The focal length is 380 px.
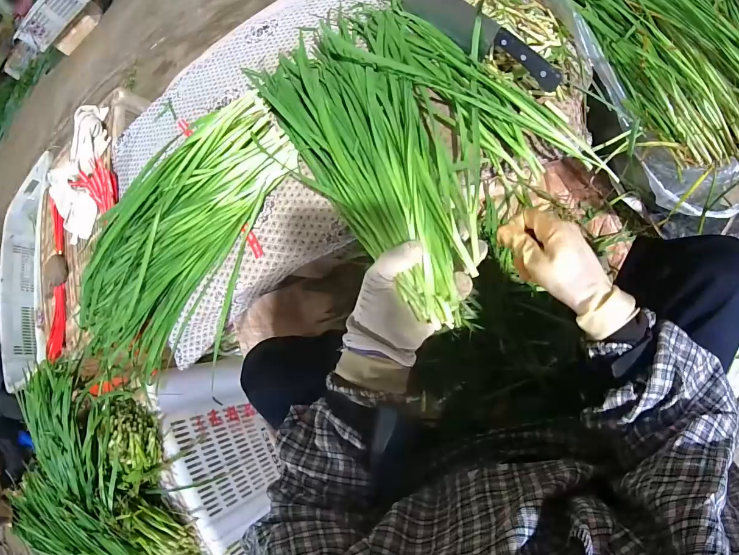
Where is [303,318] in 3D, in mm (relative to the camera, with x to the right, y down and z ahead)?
(-151, 92, 842)

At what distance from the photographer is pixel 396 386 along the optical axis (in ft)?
1.164

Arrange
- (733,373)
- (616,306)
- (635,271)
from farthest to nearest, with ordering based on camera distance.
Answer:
(733,373)
(635,271)
(616,306)

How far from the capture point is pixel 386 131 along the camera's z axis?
15.37 inches

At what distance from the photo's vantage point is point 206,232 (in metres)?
0.453

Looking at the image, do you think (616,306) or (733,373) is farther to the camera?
(733,373)

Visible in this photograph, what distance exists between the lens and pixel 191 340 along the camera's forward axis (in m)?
0.507

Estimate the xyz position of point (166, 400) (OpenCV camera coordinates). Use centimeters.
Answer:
(-35.1, 20.0, 54.4)

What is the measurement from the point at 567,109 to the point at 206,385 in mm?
721

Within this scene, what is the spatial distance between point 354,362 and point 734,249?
422 millimetres

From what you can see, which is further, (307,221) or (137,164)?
(137,164)

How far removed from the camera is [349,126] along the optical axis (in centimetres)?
41.2

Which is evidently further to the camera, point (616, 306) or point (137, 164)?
point (137, 164)

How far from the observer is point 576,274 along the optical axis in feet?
0.961

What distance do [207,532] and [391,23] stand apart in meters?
0.822

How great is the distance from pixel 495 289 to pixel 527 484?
0.368 metres

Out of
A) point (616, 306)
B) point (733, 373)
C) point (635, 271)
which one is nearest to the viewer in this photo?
point (616, 306)

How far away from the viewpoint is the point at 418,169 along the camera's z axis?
1.205ft

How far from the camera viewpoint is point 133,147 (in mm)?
576

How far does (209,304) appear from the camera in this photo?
470 mm

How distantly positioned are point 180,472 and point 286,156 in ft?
1.650

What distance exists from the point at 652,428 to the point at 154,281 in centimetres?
59.7

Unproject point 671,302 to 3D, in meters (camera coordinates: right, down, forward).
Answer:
(0.295, 0.022, 0.280)
